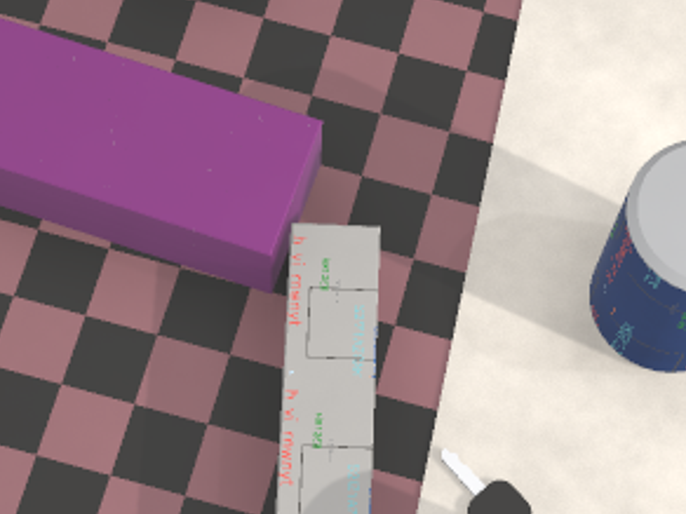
Looking through the camera, the key located at 492,503 is about 33 in away.
Looking through the camera, the spot at pixel 388,120 is about 36 in away.
Looking through the camera, the spot at pixel 43,214 is about 34 in away.
Looking through the camera, the spot at pixel 588,195 is about 35 in away.
Looking through the camera, the spot at pixel 684,228 is about 30 in away.
Looking through the camera, the spot at pixel 90,57 is about 34 in away.
The depth of the spot at pixel 5,127 is 33 in.
